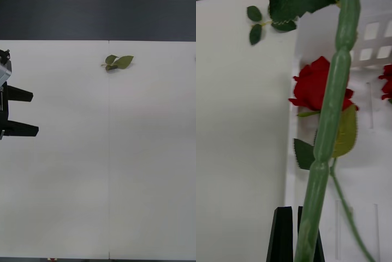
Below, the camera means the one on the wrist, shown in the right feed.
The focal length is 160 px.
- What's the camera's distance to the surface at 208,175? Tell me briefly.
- Close to 29.3 centimetres.
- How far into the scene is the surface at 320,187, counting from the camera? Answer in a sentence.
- I'd estimate 6.5 centimetres.
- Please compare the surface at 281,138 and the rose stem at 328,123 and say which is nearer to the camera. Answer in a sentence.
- The rose stem at 328,123 is in front.
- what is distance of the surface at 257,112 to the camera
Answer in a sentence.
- The camera is 29.5 centimetres from the surface at 257,112.
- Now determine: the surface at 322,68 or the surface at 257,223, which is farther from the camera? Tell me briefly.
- The surface at 257,223, I'd say.
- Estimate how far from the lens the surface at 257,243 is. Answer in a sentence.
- Its depth is about 24.5 centimetres.
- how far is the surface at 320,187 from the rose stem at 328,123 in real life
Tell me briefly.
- Estimated: 2.6 centimetres.
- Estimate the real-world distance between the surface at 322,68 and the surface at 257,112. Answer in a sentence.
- I'd say 15.0 centimetres.
